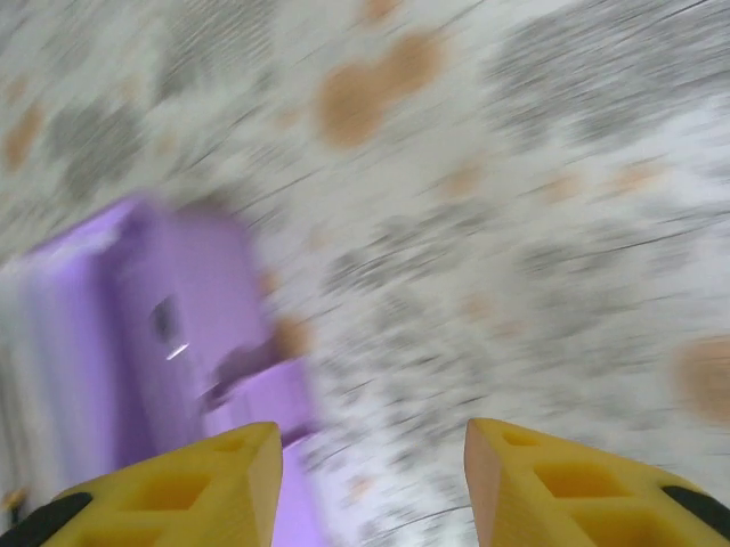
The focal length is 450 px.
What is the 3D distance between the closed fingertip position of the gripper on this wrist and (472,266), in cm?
14.4

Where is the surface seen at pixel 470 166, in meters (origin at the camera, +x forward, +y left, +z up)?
(0.219, -0.050, 0.052)

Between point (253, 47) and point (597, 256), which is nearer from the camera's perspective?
point (597, 256)

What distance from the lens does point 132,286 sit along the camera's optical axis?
0.344 metres

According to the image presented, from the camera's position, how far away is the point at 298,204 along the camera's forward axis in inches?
10.56

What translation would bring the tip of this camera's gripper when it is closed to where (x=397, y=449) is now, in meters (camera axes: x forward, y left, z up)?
(0.158, -0.015, -0.064)

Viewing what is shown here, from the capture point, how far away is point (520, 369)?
0.707 ft

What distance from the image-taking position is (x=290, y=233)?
0.273 meters

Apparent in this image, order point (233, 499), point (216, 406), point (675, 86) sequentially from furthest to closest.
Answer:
point (216, 406) > point (675, 86) > point (233, 499)

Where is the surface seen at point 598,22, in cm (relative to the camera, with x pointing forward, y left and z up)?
(18.8, -9.8, 10.7)

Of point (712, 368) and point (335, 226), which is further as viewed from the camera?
point (335, 226)

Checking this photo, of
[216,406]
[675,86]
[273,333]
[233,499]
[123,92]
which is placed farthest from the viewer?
[123,92]

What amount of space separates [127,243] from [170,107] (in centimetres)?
10.3

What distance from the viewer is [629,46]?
18.4cm

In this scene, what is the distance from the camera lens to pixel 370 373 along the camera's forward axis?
0.255 m

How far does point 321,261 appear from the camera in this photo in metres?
0.264

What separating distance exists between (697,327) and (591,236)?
0.181 ft

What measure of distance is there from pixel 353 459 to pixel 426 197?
0.160 meters

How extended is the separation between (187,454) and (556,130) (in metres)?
0.194

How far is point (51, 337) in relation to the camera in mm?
283

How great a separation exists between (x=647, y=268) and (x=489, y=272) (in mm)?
67

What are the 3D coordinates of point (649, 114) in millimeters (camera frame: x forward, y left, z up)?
(182, -116, 66)

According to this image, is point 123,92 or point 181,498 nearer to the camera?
point 181,498

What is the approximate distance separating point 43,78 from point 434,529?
1.528 ft

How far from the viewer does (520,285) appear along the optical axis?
21.2 centimetres

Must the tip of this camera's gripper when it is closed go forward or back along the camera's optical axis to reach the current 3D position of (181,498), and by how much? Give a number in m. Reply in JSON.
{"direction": "back", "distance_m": 0.021}

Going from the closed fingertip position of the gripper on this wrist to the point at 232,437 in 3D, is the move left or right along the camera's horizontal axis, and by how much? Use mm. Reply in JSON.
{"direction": "left", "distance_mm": 27}
